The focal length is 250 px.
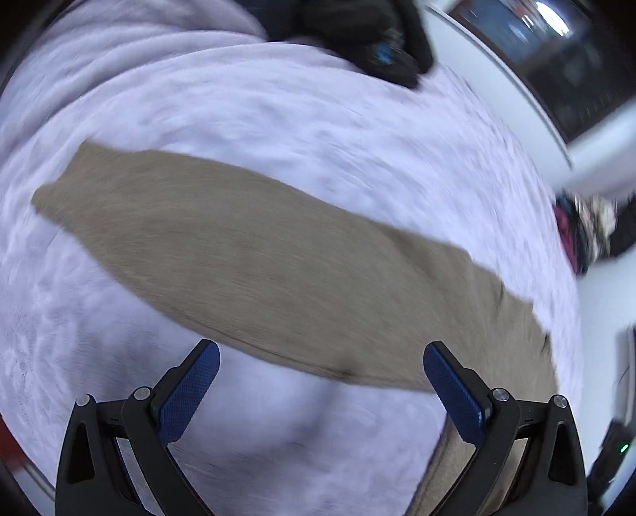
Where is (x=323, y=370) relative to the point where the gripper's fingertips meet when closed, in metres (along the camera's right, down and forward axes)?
(0.002, 0.028, 0.015)

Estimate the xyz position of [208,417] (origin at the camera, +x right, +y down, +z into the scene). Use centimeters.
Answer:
(-6.2, 8.2, 10.8)

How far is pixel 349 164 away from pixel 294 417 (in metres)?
0.214

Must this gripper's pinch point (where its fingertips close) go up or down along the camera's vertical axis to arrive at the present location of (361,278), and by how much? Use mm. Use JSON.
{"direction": "up", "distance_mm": 29}

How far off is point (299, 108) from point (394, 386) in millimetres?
276

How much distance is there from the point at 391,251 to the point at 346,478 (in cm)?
18.1

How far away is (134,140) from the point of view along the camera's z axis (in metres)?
0.136

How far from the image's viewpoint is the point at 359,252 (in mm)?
188

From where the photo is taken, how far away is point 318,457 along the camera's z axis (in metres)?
0.122

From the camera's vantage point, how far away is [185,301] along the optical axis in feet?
0.413

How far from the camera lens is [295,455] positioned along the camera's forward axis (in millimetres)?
118

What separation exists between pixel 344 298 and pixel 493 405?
122 mm

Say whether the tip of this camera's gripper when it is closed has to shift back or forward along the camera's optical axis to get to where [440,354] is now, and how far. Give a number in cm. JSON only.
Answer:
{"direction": "back", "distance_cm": 3.8}

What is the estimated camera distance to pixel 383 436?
143 millimetres

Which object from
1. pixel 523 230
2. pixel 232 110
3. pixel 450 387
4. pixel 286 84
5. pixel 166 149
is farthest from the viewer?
pixel 523 230

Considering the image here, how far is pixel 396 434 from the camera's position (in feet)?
0.480

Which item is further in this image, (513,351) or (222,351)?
(513,351)

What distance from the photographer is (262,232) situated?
160 millimetres

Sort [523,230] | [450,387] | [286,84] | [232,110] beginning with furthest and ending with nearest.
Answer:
[523,230] → [286,84] → [232,110] → [450,387]

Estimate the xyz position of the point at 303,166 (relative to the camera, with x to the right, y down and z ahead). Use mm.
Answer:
(-14, -88, 194)

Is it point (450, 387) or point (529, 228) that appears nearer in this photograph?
point (450, 387)

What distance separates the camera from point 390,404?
154 mm

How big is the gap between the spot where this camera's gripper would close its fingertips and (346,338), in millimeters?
36

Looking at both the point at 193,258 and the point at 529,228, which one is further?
the point at 529,228

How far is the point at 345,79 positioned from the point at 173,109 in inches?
10.14

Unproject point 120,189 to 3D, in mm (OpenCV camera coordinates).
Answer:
(-141, -57, 123)

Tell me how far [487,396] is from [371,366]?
10.3cm
